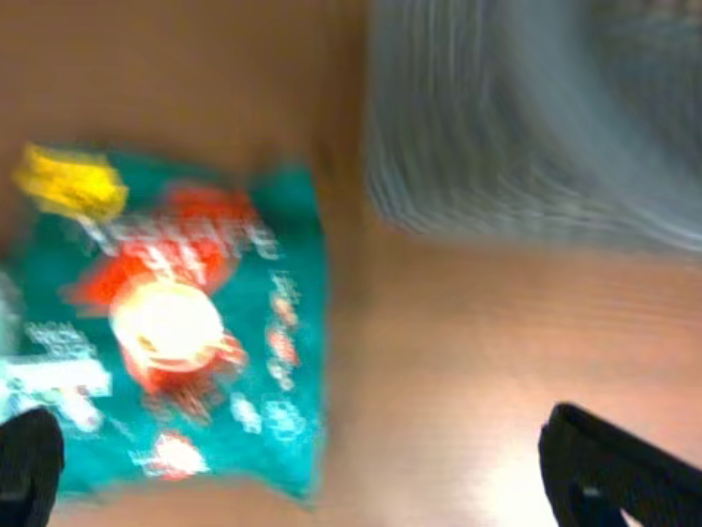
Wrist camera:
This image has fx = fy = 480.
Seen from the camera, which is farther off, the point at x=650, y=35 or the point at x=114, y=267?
The point at x=650, y=35.
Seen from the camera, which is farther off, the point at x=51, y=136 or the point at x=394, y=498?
The point at x=394, y=498.
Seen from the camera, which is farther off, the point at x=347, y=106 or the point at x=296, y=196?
The point at x=347, y=106.
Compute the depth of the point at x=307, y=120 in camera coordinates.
39.3 centimeters.
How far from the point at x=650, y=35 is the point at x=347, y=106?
30.1 centimeters.
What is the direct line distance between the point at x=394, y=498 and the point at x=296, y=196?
25.6 centimeters.
